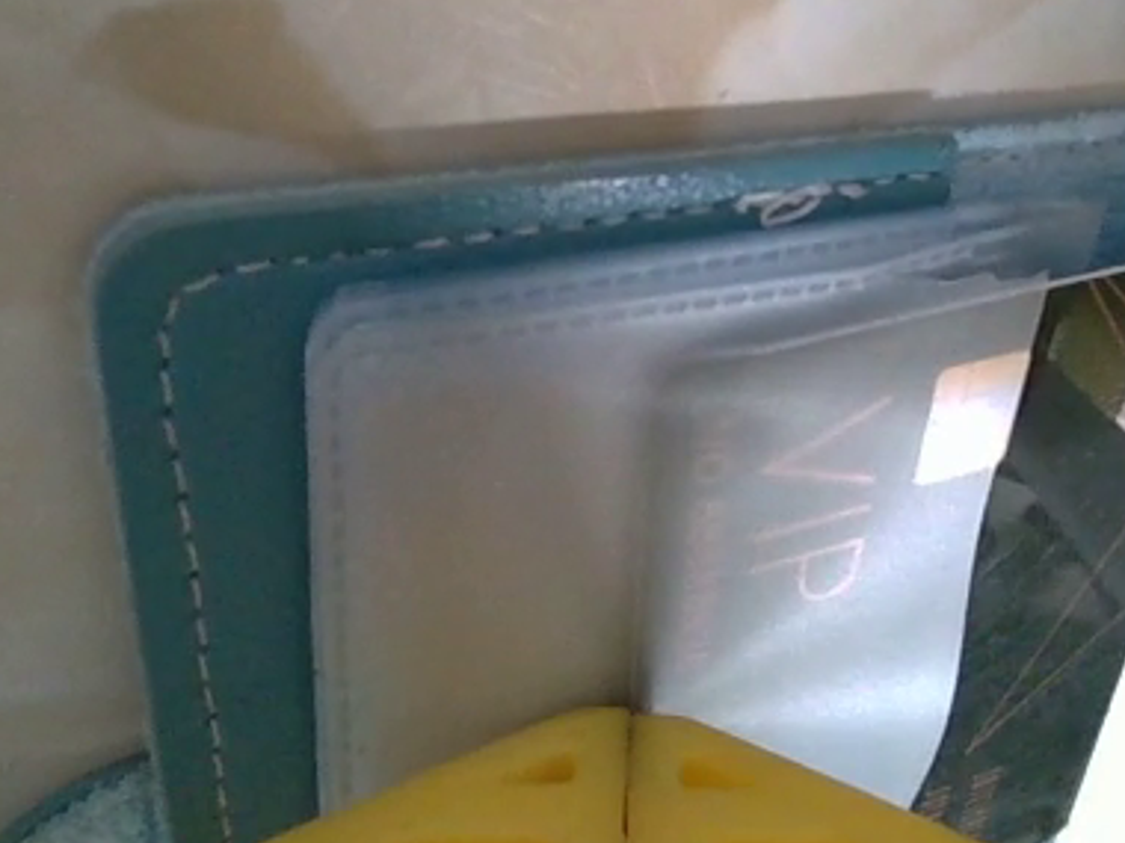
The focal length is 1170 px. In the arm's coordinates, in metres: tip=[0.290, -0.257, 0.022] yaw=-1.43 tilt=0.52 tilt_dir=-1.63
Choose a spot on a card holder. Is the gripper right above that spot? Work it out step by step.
Card holder: at (226, 519)
Spot straight below the gripper: (580, 703)
Error right in the image ≈ -0.025 m
Error up in the image ≈ 0.033 m
Image right, in the arm's axes = (cos(yaw), sin(yaw)) = (cos(-1.43), sin(-1.43)) = (0.140, -0.990)
Image up, in the arm's axes = (-sin(yaw), cos(yaw)) = (0.990, 0.140)
Move = error right × image right + error up × image up = -0.025 × (0.140, -0.990) + 0.033 × (0.990, 0.140) = (0.029, 0.029) m
Goal = tip + move = (0.290, -0.257) + (0.029, 0.029) = (0.319, -0.228) m
Length of the move = √(0.029² + 0.029²) = 0.041 m
Lined up (within 0.02 m)? 0.041 ≥ 0.02, so no
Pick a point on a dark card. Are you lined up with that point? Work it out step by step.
Dark card: at (1096, 486)
Spot straight below the gripper: (580, 703)
Error right in the image ≈ 0.044 m
Error up in the image ≈ 0.015 m
Image right, in the arm's axes = (cos(yaw), sin(yaw)) = (cos(-1.43), sin(-1.43)) = (0.140, -0.990)
Image up, in the arm's axes = (-sin(yaw), cos(yaw)) = (0.990, 0.140)
Move = error right × image right + error up × image up = 0.044 × (0.140, -0.990) + 0.015 × (0.990, 0.140) = (0.021, -0.041) m
Goal = tip + move = (0.290, -0.257) + (0.021, -0.041) = (0.311, -0.298) m
Length of the move = √(0.021² + (-0.041)²) = 0.046 m
Lined up (within 0.02 m)? 0.046 ≥ 0.02, so no
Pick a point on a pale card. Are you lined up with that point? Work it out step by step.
Pale card: at (800, 548)
Spot straight below the gripper: (580, 703)
Error right in the image ≈ 0.014 m
Error up in the image ≈ 0.019 m
Image right, in the arm's axes = (cos(yaw), sin(yaw)) = (cos(-1.43), sin(-1.43)) = (0.140, -0.990)
Image up, in the arm's axes = (-sin(yaw), cos(yaw)) = (0.990, 0.140)
Move = error right × image right + error up × image up = 0.014 × (0.140, -0.990) + 0.019 × (0.990, 0.140) = (0.021, -0.011) m
Goal = tip + move = (0.290, -0.257) + (0.021, -0.011) = (0.311, -0.268) m
Length of the move = √(0.021² + (-0.011)²) = 0.024 m
Lined up (within 0.02 m)? 0.024 ≥ 0.02, so no
